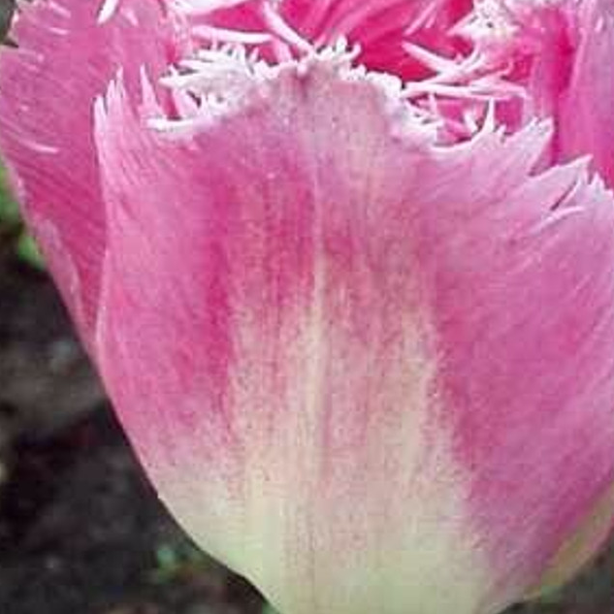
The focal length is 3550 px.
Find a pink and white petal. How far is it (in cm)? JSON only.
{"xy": [371, 344], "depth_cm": 30.8}
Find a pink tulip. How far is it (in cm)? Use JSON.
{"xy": [403, 215], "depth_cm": 30.3}
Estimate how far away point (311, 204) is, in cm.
30.4
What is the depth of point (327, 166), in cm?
30.2
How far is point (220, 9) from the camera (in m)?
0.312
